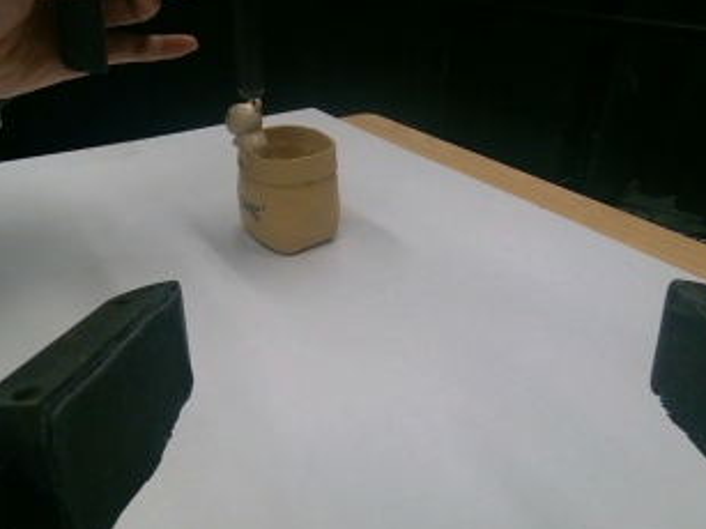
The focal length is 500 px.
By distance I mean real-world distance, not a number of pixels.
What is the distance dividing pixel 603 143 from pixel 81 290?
155.6 cm

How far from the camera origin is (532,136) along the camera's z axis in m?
1.536

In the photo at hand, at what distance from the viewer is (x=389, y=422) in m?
0.251

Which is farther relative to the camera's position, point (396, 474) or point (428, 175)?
point (428, 175)

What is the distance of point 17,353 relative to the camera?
0.294 m

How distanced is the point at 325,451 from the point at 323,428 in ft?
0.046

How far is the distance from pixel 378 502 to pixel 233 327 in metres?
0.144

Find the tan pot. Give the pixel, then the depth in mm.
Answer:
(286, 189), 356 mm

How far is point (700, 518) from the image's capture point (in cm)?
20.5

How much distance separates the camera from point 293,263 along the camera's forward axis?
0.375 meters

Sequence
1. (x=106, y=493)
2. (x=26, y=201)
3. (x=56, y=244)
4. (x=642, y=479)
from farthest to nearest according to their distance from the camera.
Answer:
1. (x=26, y=201)
2. (x=56, y=244)
3. (x=642, y=479)
4. (x=106, y=493)

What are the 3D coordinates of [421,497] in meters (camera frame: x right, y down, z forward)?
(0.030, 0.102, 0.216)

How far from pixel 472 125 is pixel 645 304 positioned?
1.302 metres

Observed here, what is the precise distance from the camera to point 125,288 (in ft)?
1.143

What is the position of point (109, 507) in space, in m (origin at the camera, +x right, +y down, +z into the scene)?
(-0.033, 0.033, 0.068)

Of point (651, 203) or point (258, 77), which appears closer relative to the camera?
point (258, 77)

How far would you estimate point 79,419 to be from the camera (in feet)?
0.204

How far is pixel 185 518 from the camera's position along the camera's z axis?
0.209 meters
